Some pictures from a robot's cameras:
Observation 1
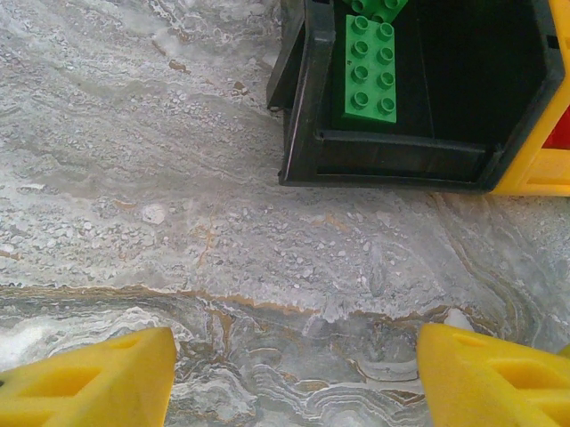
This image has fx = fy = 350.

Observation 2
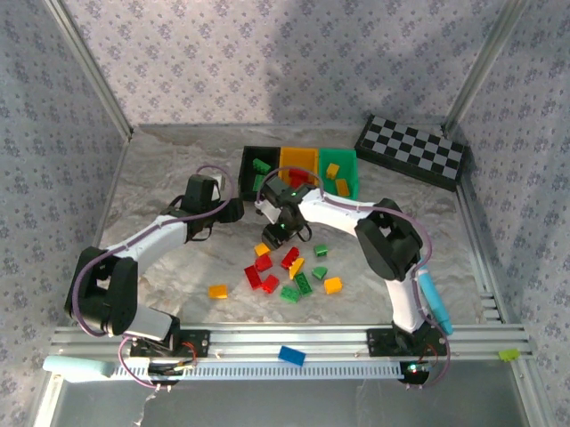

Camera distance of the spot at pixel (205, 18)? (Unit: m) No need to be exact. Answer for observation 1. 0.20
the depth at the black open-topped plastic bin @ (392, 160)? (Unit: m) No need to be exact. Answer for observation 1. 0.17
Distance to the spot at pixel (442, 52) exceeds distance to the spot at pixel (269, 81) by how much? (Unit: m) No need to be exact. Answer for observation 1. 0.03
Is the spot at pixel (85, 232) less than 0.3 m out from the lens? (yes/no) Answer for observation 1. yes
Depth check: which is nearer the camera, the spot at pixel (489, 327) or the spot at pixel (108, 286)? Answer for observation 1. spot at pixel (108, 286)
